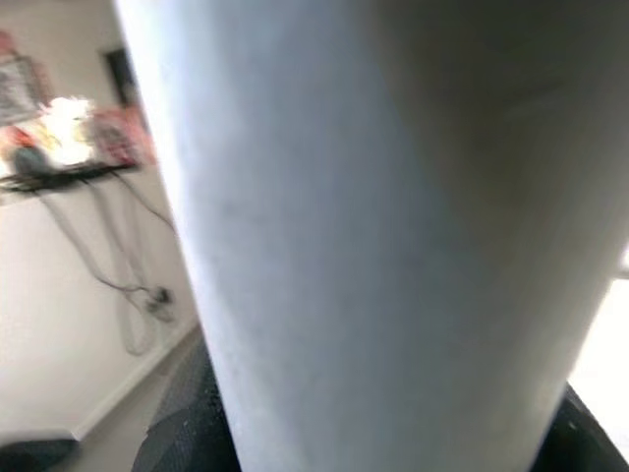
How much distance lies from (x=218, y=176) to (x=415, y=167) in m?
0.02

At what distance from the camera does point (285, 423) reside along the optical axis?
60 mm

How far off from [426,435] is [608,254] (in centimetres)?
3.5

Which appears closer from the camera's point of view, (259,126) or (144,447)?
(259,126)

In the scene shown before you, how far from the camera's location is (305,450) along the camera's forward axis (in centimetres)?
6.2

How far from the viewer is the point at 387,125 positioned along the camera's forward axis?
0.04 m

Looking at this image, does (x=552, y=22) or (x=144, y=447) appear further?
(x=144, y=447)

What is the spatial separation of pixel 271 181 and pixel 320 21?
0.055 feet

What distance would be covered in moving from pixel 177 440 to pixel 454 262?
5.2cm

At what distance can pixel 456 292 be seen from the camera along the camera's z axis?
0.153ft

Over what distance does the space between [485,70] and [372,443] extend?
0.05 metres

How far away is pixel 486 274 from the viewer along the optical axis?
0.05 metres

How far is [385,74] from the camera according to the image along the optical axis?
0.04 meters

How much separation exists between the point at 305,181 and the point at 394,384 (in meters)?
0.03

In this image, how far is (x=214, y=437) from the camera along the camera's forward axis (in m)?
0.07

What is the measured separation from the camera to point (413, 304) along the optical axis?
47 millimetres

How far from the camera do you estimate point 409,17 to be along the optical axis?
36mm

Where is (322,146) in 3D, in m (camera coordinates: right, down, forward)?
(0.001, -0.009, 0.041)

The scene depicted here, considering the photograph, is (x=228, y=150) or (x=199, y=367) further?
(x=199, y=367)

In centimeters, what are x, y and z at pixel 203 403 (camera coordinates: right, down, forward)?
(-1.9, 2.9, 6.7)

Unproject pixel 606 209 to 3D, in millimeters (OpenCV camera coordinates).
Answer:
(35, -3, 48)
